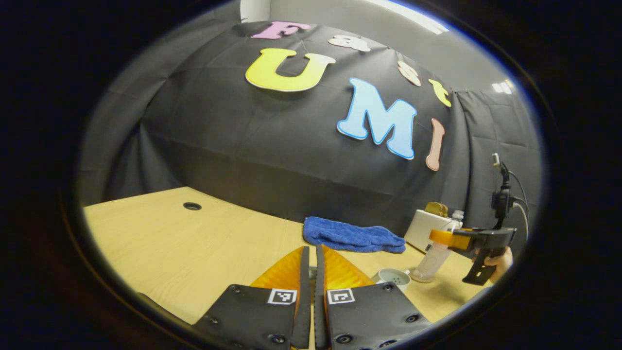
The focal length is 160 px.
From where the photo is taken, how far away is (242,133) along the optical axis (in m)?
0.47

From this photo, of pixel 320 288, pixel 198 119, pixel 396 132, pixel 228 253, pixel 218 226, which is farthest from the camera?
pixel 396 132

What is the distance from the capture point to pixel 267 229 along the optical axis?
1.322ft

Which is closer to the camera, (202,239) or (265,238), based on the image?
(202,239)

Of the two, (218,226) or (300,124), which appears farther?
(300,124)

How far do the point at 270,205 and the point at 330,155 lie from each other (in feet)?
0.96

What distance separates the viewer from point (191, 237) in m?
0.21

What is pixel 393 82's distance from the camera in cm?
57.7

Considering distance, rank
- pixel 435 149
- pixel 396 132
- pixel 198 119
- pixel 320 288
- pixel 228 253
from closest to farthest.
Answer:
pixel 320 288 → pixel 228 253 → pixel 198 119 → pixel 396 132 → pixel 435 149

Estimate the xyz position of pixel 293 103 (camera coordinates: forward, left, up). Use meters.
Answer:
(0.500, 0.064, 0.314)

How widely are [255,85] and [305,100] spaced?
0.21 m

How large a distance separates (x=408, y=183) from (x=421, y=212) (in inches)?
6.47

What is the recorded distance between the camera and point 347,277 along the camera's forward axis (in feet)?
0.23

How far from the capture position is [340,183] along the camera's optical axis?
54.8 centimetres

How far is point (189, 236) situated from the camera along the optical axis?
21.4 cm

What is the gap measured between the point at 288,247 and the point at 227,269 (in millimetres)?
176

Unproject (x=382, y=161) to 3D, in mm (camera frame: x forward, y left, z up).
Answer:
(569, -282, 80)

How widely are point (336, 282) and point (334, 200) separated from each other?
1.614 feet

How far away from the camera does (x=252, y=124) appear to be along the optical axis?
0.47 meters

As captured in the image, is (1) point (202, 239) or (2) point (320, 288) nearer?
(2) point (320, 288)

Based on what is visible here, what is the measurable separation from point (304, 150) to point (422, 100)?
78.0 centimetres

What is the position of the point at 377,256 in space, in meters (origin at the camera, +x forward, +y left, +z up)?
(0.375, -0.196, -0.257)

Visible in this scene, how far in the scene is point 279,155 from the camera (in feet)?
1.65
